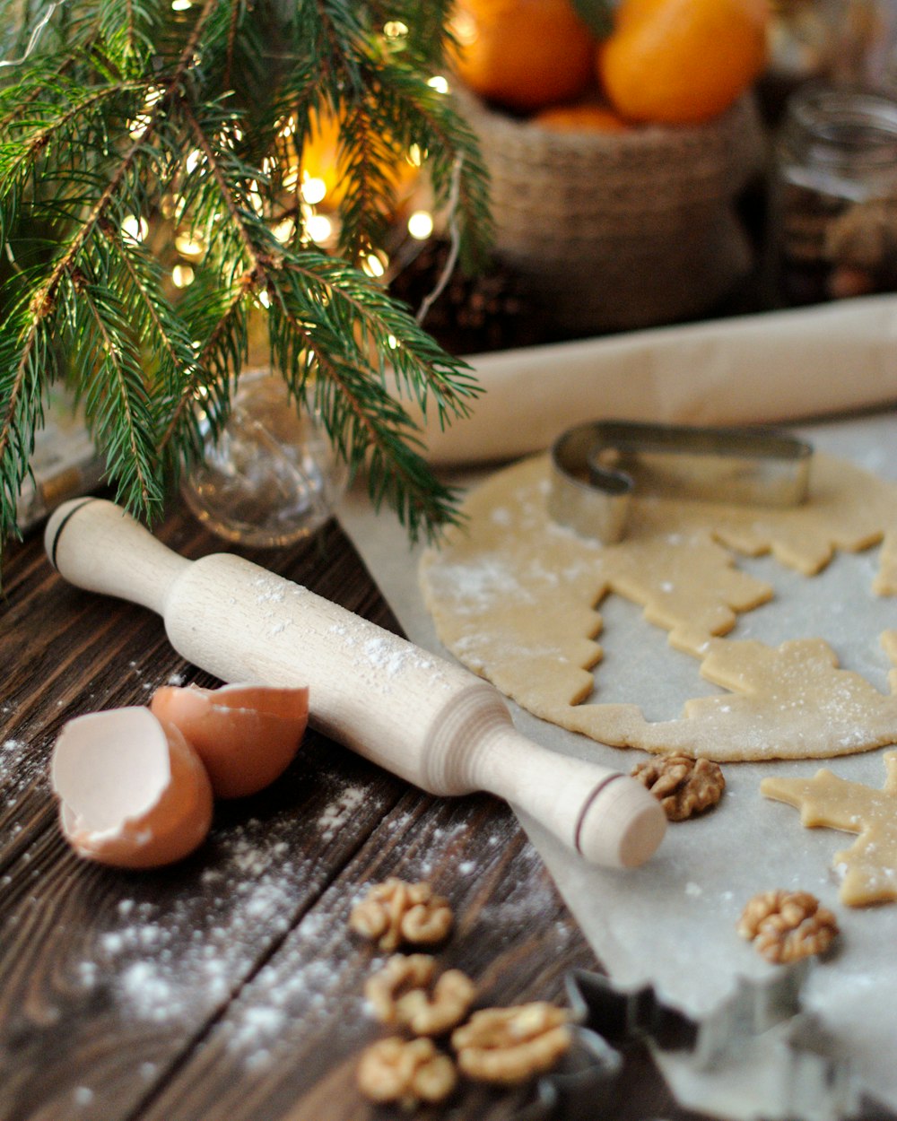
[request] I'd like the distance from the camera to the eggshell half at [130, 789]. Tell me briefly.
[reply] 0.428 m from the camera.
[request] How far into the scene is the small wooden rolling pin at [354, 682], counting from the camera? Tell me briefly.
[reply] Close to 0.449 m.
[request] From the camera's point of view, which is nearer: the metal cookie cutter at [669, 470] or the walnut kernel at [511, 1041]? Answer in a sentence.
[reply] I'd say the walnut kernel.
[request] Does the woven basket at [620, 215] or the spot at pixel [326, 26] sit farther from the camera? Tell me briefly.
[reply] Looks like the woven basket at [620, 215].
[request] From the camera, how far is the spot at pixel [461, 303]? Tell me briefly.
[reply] 0.634 m from the camera.
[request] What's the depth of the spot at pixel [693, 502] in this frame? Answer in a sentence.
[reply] I'd say 0.576 m.
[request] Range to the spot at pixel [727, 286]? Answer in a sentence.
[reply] I'd estimate 0.714 m.
